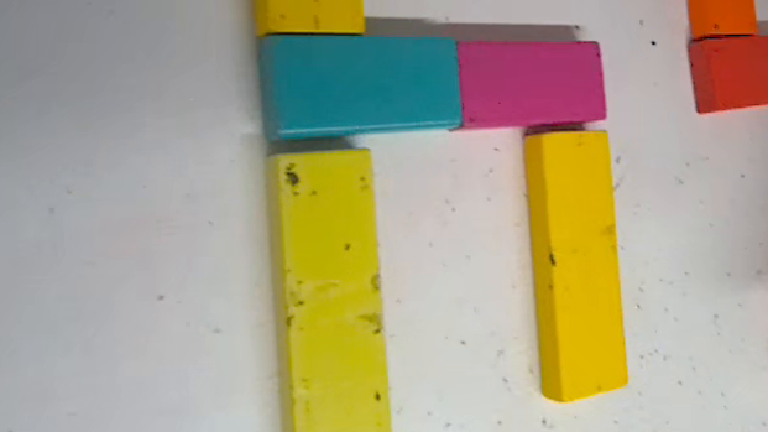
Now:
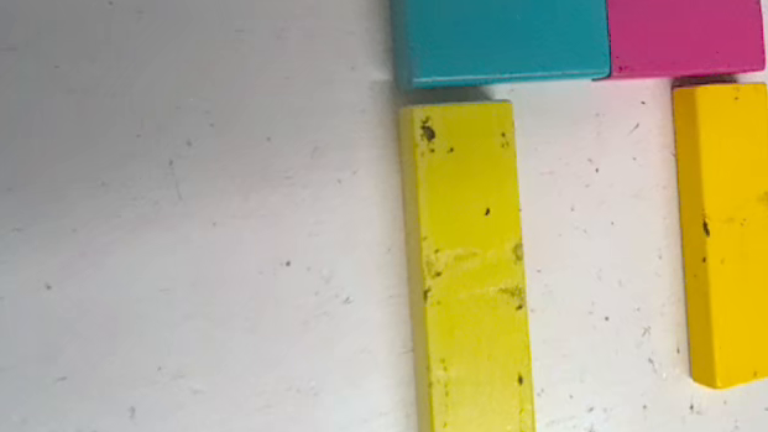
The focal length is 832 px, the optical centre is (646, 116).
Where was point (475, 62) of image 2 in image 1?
[337, 115]
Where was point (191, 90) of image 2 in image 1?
[72, 144]
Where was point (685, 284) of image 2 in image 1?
[536, 309]
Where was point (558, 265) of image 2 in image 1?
[417, 295]
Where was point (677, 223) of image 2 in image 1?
[529, 256]
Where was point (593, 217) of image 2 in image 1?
[449, 251]
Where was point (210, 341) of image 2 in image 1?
[86, 368]
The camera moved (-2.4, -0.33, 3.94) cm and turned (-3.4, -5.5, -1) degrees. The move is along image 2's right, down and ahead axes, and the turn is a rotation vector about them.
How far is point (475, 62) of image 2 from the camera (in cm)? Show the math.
In image 1: (337, 115)
Lens distortion: small
Corrected for the turn = (337, 115) rotated by (3.4, 5.5, 1) degrees = (425, 62)
Shift in x = 425 − 475 = -50 px
Pixels from centre = 425 − 646 = -221 px
Depth = (focal length × move right − pixels from centre × move ahead) ÷ shift = (832 × (-2.4) − (-221) × 3.94) ÷ (-50) = (-1996.8 − (-870.74)) ÷ (-50) = -1126.06 ÷ (-50) = 22.5 cm
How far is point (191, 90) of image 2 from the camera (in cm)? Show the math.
In image 1: (72, 144)
Lens distortion: small
Corrected for the turn = (72, 144) rotated by (3.4, 5.5, 1) degrees = (183, 86)
Shift in x = 183 − 191 = -8 px, too small to triangulate
Estimated depth ≈ 19.9 cm
